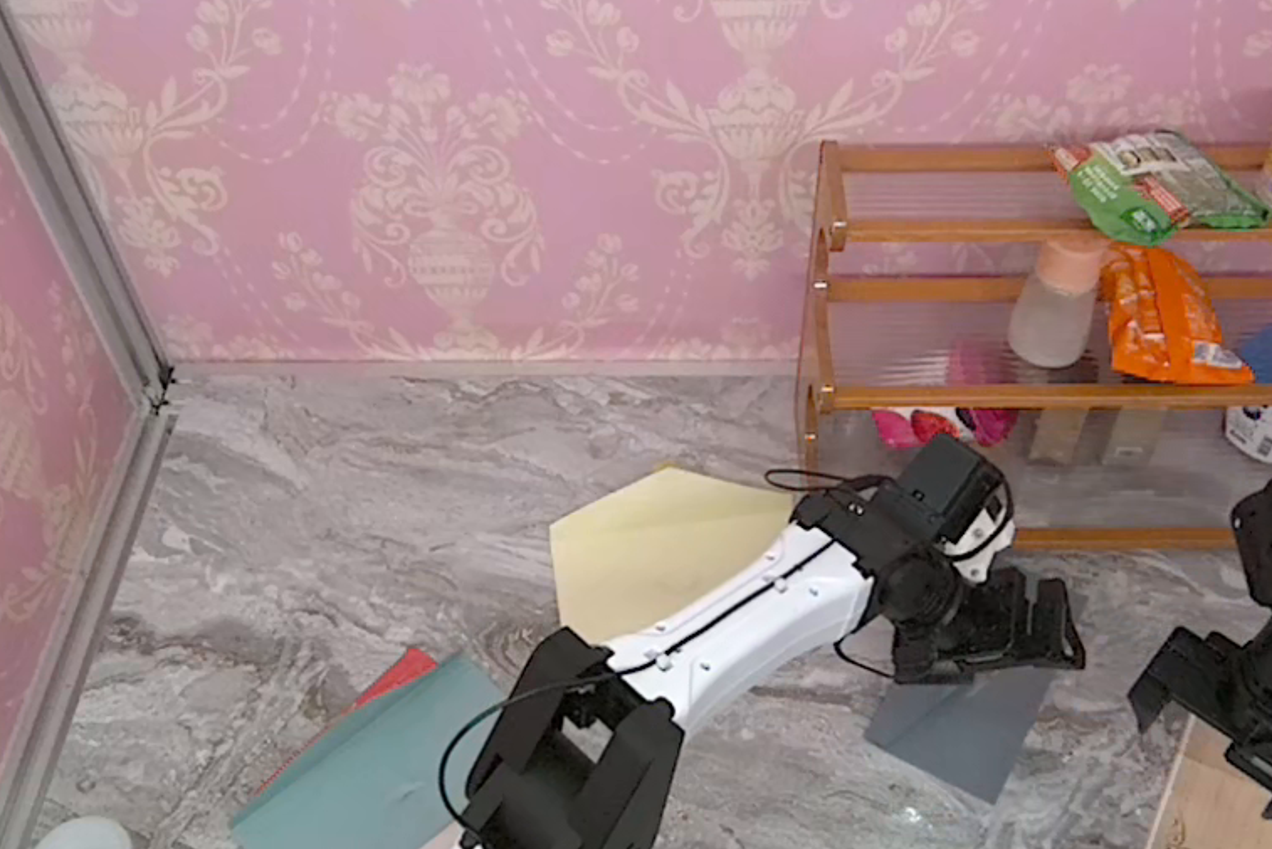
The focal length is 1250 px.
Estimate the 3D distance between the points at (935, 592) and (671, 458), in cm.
37.4
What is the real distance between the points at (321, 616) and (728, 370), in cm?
46.8
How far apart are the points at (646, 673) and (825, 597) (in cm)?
12.7
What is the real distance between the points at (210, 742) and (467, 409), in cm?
39.1
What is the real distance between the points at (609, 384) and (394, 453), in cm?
21.7
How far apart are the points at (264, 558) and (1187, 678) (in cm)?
75.0
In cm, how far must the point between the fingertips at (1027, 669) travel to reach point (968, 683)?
4.8
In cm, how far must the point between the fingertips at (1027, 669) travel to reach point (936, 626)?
13.8
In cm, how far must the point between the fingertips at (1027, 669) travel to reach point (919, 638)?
13.9
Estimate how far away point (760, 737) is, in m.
0.978
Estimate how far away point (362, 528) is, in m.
1.110
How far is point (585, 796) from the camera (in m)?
0.633
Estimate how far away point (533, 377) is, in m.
1.230
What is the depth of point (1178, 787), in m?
0.952
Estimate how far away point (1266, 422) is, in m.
1.091
